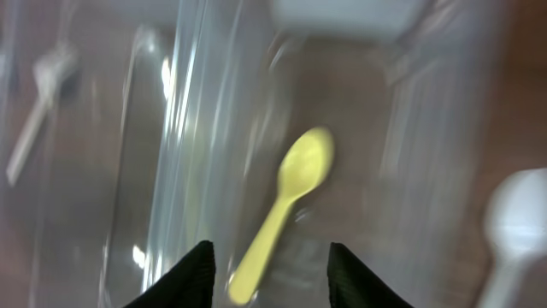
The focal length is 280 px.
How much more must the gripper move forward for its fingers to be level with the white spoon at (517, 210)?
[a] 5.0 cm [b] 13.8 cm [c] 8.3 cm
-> [c] 8.3 cm
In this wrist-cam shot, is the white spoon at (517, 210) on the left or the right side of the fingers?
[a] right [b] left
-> [a] right
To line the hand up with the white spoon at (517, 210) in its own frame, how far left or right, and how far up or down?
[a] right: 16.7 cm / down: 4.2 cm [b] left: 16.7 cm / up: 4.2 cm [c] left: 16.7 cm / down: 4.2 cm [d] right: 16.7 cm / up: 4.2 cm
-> [a] right: 16.7 cm / down: 4.2 cm
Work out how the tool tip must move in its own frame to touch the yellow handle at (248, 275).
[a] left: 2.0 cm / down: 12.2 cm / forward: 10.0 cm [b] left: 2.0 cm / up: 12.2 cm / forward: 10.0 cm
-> [a] left: 2.0 cm / down: 12.2 cm / forward: 10.0 cm
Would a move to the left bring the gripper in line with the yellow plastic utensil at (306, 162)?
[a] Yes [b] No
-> [b] No
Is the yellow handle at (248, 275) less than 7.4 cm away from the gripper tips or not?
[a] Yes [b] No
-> [b] No
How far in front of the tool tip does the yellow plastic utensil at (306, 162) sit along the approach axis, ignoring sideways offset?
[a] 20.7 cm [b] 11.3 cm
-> [b] 11.3 cm
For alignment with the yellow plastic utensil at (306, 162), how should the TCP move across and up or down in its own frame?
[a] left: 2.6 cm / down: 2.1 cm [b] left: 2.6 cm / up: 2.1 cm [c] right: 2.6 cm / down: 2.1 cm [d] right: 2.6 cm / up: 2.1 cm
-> [c] right: 2.6 cm / down: 2.1 cm
